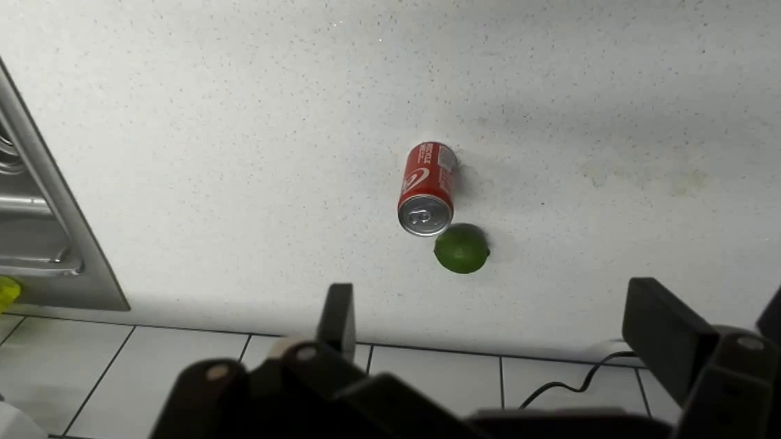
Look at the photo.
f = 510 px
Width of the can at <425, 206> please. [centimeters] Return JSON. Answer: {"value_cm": 4.9}
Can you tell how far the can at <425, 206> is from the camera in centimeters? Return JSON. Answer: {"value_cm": 49.4}
